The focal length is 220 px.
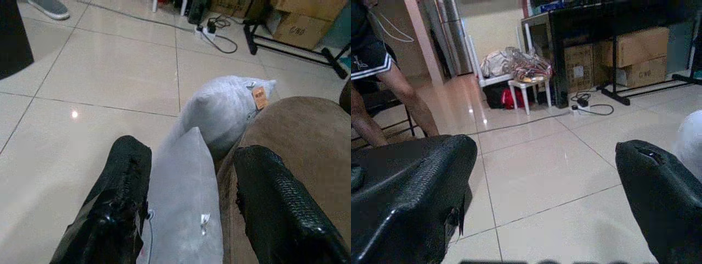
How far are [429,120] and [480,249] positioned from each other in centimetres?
82.5

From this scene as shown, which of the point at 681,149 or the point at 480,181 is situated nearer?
the point at 681,149

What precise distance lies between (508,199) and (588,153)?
47.2 centimetres

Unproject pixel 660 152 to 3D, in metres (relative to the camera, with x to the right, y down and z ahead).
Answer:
(0.047, 0.007, 0.080)

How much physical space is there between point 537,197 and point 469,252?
32.5 centimetres

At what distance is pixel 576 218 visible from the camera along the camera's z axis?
80.4 cm

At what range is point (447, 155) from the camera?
7.5 centimetres

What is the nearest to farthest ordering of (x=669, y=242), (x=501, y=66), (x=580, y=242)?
(x=669, y=242) → (x=580, y=242) → (x=501, y=66)

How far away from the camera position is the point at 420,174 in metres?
0.064

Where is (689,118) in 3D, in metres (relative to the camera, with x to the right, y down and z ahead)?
(0.411, -0.034, 0.574)

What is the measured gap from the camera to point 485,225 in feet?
2.785

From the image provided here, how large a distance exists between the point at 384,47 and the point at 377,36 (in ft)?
0.159

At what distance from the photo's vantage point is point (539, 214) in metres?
0.853

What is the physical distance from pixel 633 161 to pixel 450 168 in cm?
6.8

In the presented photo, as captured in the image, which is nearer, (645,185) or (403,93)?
(645,185)

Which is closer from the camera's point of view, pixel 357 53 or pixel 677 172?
pixel 677 172

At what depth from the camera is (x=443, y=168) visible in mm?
69

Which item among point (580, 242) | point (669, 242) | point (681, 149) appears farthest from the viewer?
point (580, 242)

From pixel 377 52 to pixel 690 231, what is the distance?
128.4 centimetres

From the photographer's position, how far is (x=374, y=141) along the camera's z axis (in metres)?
1.190

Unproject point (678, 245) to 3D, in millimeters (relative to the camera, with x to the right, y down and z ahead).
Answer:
(43, 33, 64)

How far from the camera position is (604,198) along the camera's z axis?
0.864 m

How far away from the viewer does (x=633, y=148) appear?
9.2 centimetres
